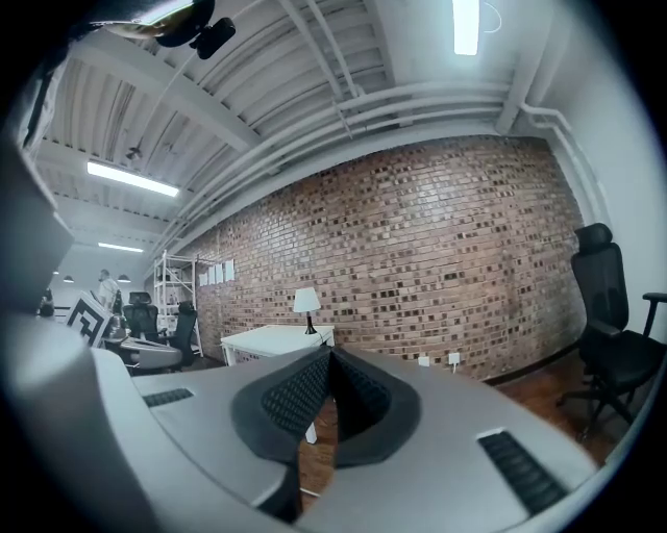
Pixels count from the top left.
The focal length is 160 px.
Please verify whether the lens is less than 5 metres from the spot at [211, 227].
A: No
B: Yes
-> B: Yes
What's the spatial distance between the spot at [211, 227] and the spot at [203, 265]?
A: 0.67 metres
B: 0.17 metres
C: 0.34 metres
-> A: 0.67 metres
How far from the spot at [390, 257] is the spot at [356, 199]?
A: 0.61 metres
B: 0.21 metres
C: 0.13 metres
D: 0.36 metres
-> A: 0.61 metres
At what distance from the camera does the spot at [356, 199] appear?
A: 2.31 metres
B: 3.95 metres
C: 1.35 metres
-> C: 1.35 metres
